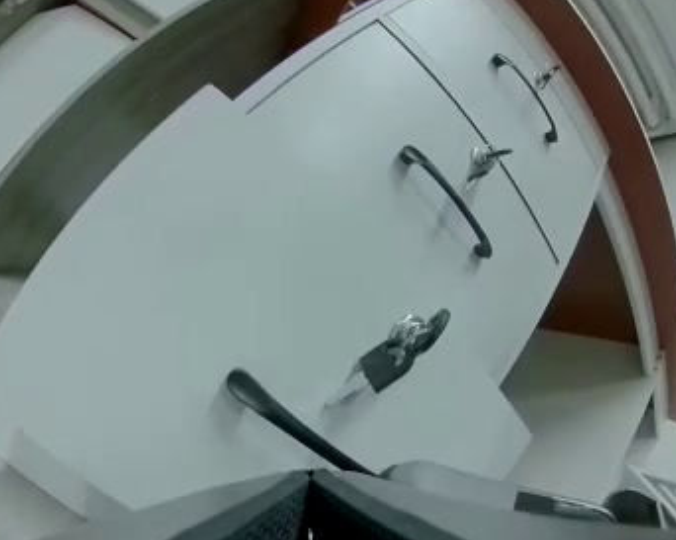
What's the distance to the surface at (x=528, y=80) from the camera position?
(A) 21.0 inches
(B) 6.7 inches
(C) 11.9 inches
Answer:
C
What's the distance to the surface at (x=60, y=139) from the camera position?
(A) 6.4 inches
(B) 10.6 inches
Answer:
B
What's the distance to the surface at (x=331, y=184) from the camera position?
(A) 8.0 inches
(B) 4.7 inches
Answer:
A
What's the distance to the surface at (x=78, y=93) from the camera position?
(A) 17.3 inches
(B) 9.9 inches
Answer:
B
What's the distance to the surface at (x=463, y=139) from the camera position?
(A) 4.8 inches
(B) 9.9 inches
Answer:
B
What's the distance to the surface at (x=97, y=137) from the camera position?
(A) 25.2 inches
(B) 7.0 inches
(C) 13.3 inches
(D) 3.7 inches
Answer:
C
